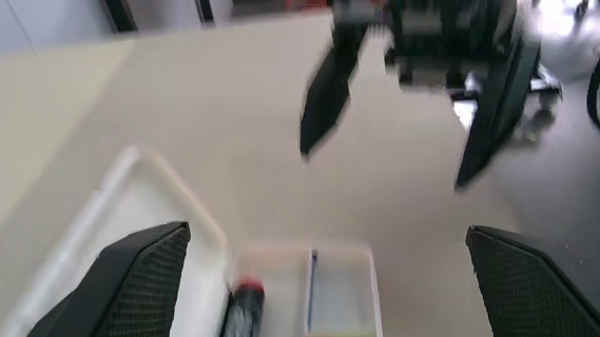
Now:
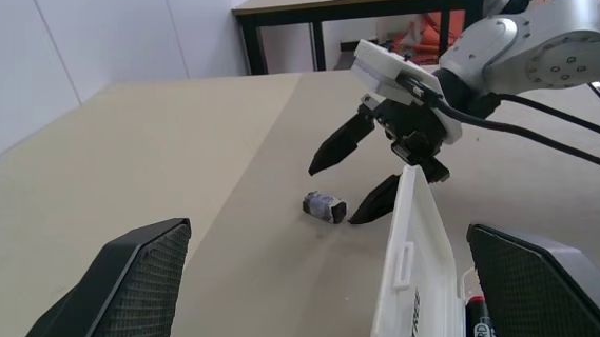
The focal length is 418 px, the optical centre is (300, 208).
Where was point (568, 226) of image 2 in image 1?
[360, 187]
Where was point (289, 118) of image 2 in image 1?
[114, 92]
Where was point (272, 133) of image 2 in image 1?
[91, 111]
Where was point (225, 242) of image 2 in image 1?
[9, 249]
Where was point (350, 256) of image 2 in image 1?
hidden
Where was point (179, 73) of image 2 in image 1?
[19, 43]
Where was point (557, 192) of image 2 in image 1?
[359, 150]
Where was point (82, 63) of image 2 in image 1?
out of view
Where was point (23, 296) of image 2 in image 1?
out of view
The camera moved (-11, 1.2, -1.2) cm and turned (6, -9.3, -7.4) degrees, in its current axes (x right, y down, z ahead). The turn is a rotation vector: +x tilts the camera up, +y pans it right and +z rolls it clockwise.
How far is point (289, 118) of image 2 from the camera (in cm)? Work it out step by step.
Same point in image 1: (114, 92)
Lens distortion: small
Without the rotation = (114, 92) rotated by (-6, 9.3, 7.4) degrees = (206, 126)
Shift in x = 206 - 289 = -83 px
Pixels from centre = 206 - 300 = -94 px
Depth = (focal length · move right - pixels from centre · move ahead) / shift = (418 · (-11) - (-94) · (-1.2)) / (-83) = (-4598 - 112.8) / (-83) = -4710.8 / (-83) = 56.8 cm
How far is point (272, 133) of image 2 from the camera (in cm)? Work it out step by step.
Same point in image 1: (91, 111)
Lens distortion: small
Without the rotation = (91, 111) rotated by (-6, 9.3, 7.4) degrees = (183, 141)
Shift in x = 183 - 272 = -89 px
Pixels from centre = 183 - 300 = -117 px
Depth = (focal length · move right - pixels from centre · move ahead) / shift = (418 · (-11) - (-117) · (-1.2)) / (-89) = (-4598 - 140.4) / (-89) = -4738.4 / (-89) = 53.2 cm
